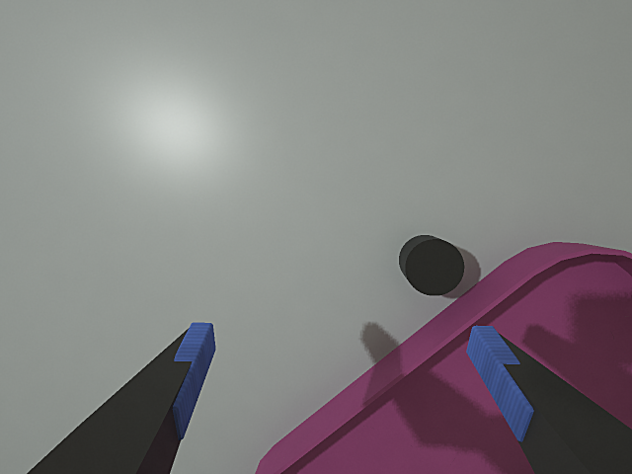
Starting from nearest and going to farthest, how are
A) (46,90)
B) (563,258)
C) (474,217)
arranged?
(563,258) < (474,217) < (46,90)

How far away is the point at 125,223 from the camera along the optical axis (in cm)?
23.1

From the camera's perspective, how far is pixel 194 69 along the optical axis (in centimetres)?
21.7

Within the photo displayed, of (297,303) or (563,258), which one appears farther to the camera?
(297,303)

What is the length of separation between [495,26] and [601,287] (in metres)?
0.16

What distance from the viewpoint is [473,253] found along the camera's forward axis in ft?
0.69

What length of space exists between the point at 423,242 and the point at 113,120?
0.680 feet

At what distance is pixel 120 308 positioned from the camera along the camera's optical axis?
0.24 meters

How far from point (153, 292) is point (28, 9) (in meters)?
0.20

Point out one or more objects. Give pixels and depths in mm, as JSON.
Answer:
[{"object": "cylinder", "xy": [432, 265], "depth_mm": 187}]

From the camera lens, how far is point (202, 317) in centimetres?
23.2

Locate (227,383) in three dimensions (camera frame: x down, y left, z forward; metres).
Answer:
(0.098, 0.059, 0.234)

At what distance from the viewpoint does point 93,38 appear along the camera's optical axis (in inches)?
8.73

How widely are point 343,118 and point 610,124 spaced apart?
15.0cm

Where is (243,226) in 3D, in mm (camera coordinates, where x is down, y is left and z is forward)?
(-7, 46, 223)

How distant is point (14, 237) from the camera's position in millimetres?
241

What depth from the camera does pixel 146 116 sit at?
0.731ft
